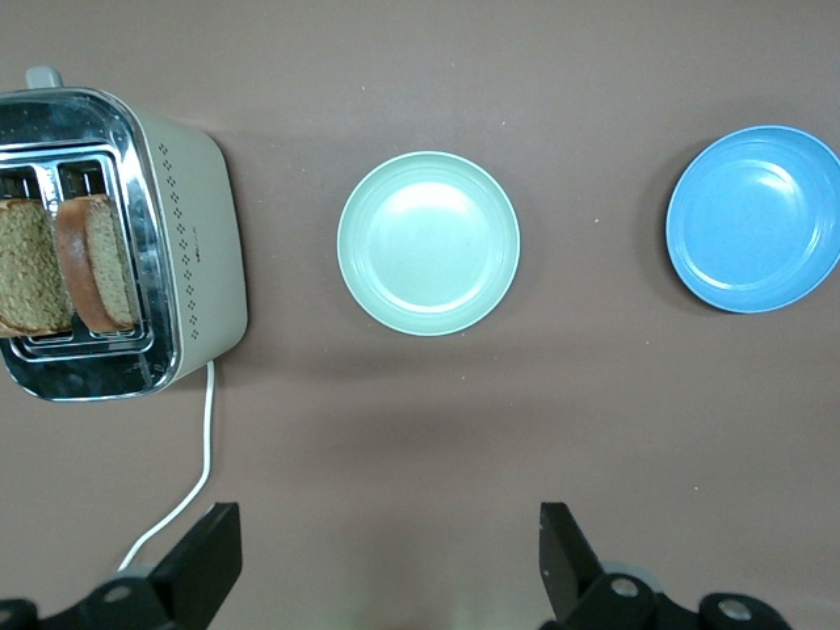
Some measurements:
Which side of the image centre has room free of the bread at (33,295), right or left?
Right.
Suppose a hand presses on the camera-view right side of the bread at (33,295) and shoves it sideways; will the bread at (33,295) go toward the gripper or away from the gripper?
Away from the gripper.
